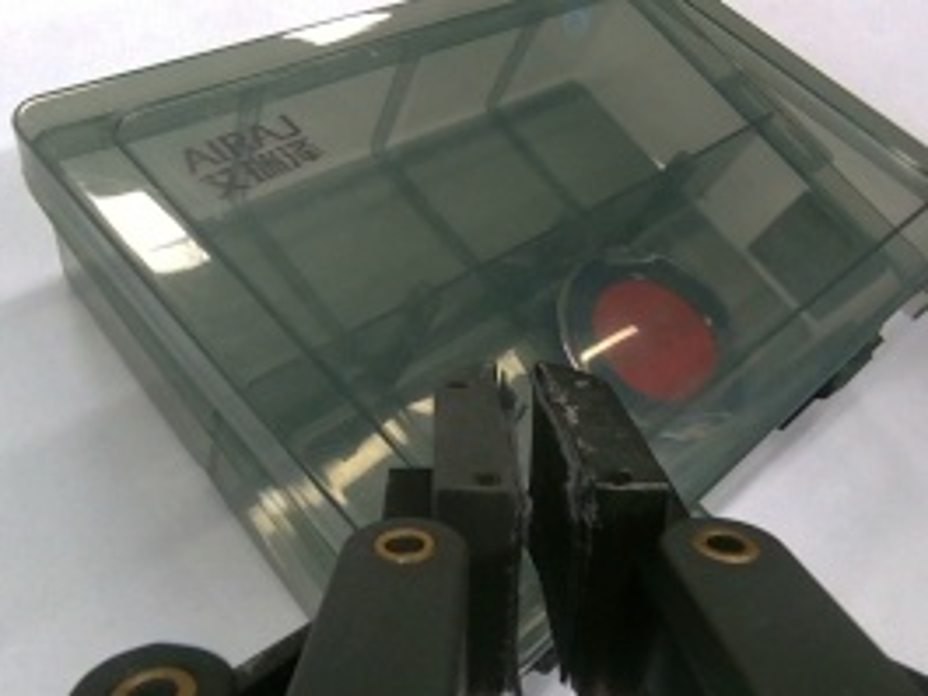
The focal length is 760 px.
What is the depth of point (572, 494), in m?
0.082
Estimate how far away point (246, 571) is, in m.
0.161
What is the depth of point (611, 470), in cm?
8.1
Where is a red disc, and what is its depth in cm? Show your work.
Pixel: (653, 330)
Edge pixels: (604, 291), (701, 387)
Size in the image = √((701 - 604)² + (387 - 291)²) = 136 px
Physical size ≈ 3.9 cm
Depth = focal length × physical size / size in the image = 760 × 3.9 / 136 = 21.8 cm
